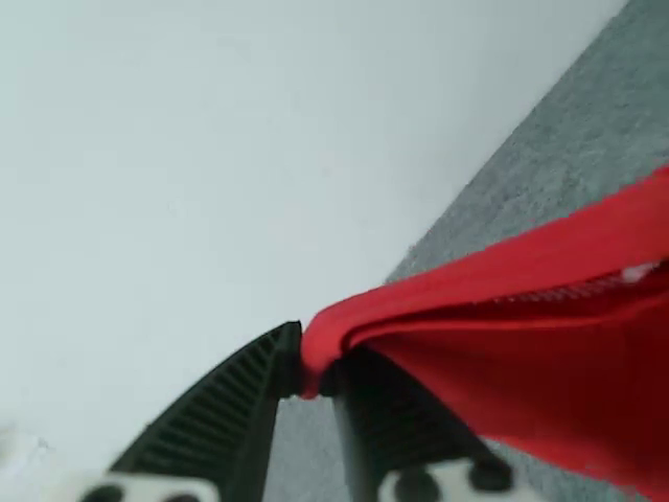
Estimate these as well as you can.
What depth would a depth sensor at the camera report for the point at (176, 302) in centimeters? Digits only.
40.6

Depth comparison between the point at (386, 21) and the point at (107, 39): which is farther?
point at (386, 21)

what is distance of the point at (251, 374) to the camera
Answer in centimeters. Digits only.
10.8

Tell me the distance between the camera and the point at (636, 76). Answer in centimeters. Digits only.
34.5

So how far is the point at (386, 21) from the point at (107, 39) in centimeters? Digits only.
19.3

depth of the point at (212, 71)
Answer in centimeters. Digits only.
33.0

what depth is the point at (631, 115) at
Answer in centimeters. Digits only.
33.4

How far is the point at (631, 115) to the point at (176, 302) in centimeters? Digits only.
38.0

